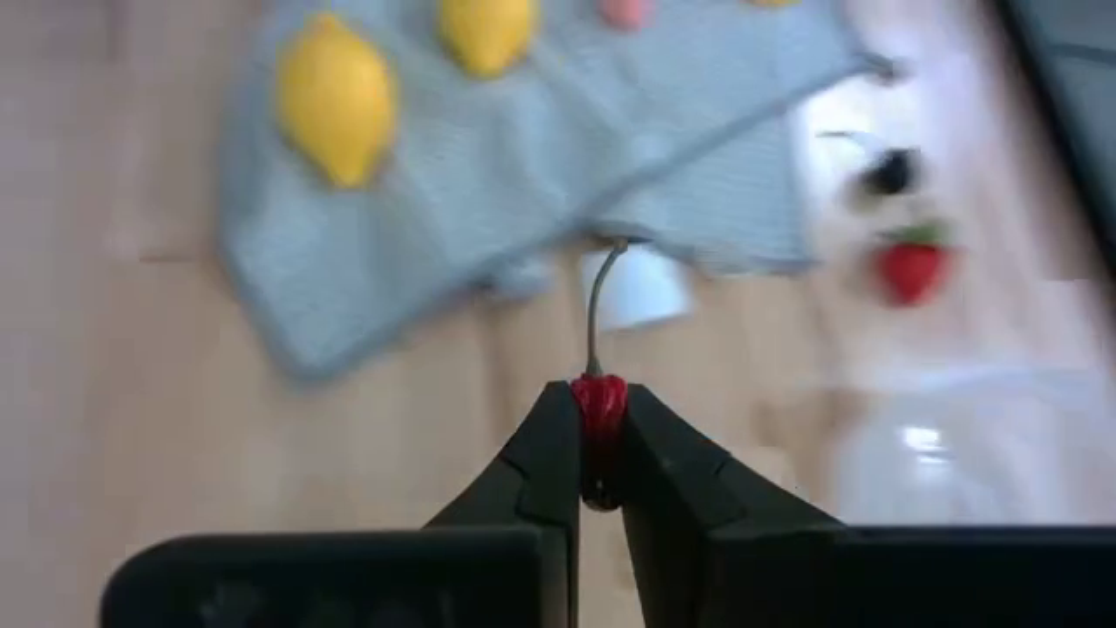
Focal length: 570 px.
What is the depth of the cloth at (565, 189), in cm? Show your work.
Physical span ≈ 27.5 cm
Opposite edges: (222, 189), (794, 189)
Apparent span = 794 - 222 = 572 px
Distance = focal length · physical span / apparent span = 570 · 27.5 / 572 = 27.4 cm
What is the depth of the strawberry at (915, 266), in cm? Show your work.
Physical span ≈ 3.8 cm
Opposite edges: (904, 229), (925, 298)
Apparent span = √((925 - 904)² + (298 - 229)²) = 72 px
Distance = focal length · physical span / apparent span = 570 · 3.8 / 72 = 30.1 cm
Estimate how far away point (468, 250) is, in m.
0.236
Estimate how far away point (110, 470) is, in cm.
19.3
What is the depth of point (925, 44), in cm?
38.8
